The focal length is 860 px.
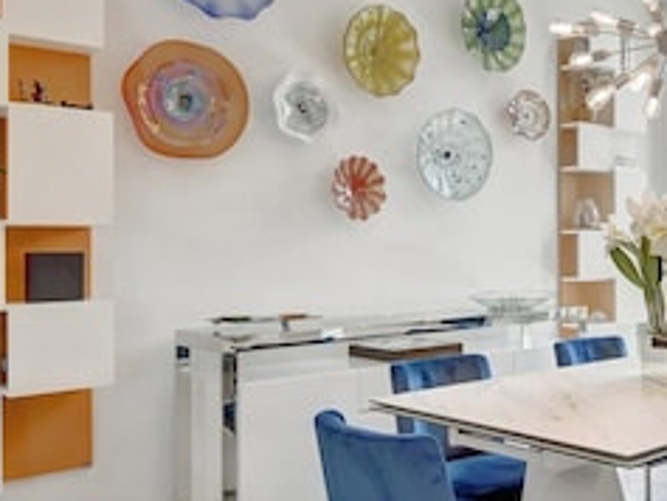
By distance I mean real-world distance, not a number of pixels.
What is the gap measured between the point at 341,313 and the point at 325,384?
2.01ft

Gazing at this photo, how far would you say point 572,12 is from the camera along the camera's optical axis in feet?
17.0

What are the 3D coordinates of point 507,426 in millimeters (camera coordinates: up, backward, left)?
(-432, -2071, -428)

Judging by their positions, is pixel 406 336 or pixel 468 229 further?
pixel 468 229

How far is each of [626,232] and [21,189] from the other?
2.04 metres

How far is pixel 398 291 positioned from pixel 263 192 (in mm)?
868

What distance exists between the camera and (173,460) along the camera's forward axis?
3.74 m

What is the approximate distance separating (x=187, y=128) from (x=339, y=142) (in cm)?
75

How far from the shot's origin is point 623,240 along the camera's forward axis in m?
2.68

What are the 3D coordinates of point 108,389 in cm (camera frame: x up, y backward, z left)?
(-54, -362, 82)

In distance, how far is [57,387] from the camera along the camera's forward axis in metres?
3.29

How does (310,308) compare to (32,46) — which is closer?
(32,46)

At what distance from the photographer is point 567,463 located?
2.06m

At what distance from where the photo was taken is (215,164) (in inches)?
152

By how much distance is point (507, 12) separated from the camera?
185 inches

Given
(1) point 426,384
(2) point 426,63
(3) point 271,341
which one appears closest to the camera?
(1) point 426,384

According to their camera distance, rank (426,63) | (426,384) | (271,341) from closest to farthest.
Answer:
(426,384)
(271,341)
(426,63)

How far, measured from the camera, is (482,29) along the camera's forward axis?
181 inches

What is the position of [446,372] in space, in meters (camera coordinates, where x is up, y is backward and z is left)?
(-0.43, -2.98, -0.40)

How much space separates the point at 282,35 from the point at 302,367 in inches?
58.5

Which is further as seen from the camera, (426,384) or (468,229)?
(468,229)

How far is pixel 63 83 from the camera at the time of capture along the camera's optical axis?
3497 millimetres

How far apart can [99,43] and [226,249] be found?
96cm
